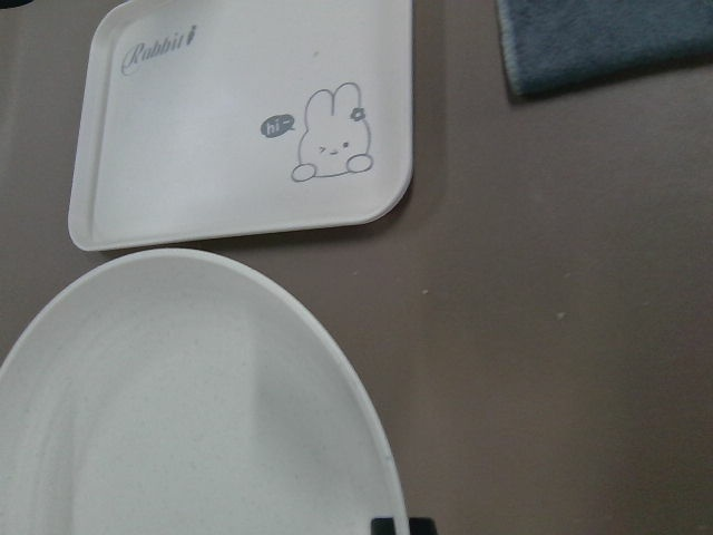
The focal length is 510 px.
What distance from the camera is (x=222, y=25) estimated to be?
0.403m

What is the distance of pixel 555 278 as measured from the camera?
10.14 inches

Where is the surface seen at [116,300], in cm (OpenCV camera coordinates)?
(-9.2, 1.3, 19.7)

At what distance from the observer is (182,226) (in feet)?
1.256

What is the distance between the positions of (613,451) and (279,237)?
0.225 metres

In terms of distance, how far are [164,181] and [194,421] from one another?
0.853 feet

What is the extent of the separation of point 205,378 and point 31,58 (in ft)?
1.662

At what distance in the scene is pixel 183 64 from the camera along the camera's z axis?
1.367 feet

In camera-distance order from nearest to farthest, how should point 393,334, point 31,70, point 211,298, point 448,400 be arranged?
point 211,298 < point 448,400 < point 393,334 < point 31,70

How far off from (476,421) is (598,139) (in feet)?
0.510

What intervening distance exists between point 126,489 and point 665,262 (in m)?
0.251

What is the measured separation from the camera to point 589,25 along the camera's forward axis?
261 mm

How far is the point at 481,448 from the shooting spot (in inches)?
10.25

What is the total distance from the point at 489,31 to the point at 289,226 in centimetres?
16.5

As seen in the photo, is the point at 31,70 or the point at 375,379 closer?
the point at 375,379

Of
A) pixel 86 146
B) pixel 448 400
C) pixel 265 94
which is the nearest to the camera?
pixel 448 400

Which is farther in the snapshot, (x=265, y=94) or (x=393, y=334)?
(x=265, y=94)

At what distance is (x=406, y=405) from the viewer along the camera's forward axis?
282 millimetres

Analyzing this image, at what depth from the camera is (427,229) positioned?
0.964ft

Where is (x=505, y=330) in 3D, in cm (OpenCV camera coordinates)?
(7.6, 3.3, 26.5)

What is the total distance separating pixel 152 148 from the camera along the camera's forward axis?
0.416 m

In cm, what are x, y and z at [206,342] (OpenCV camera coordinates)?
(-5.7, 2.9, 19.3)
